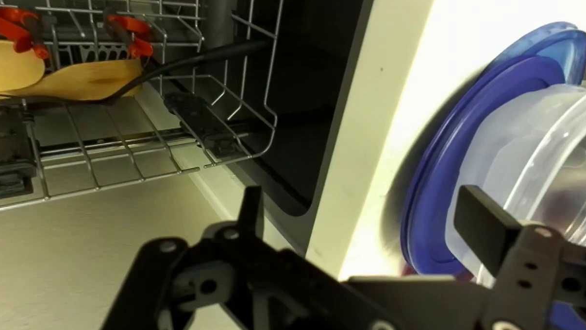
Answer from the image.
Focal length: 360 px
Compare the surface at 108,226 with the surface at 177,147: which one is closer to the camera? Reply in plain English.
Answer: Of the surface at 108,226 and the surface at 177,147, nearest the camera position is the surface at 177,147.
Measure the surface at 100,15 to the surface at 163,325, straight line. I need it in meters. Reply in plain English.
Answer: As the crow flies, the surface at 100,15 to the surface at 163,325 is 0.449 m.
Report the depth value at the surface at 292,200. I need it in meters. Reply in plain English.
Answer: The z-distance from the camera to the surface at 292,200 is 0.402 m.
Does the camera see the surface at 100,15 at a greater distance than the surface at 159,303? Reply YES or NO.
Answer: YES
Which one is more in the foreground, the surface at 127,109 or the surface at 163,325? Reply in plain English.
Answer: Checking the surface at 127,109 against the surface at 163,325, the one with less depth is the surface at 163,325.
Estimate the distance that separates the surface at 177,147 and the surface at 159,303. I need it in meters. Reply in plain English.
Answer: Straight-line distance, the surface at 177,147 to the surface at 159,303: 0.353 m.
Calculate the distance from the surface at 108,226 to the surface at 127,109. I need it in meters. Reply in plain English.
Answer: The estimated distance from the surface at 127,109 to the surface at 108,226 is 0.161 m.
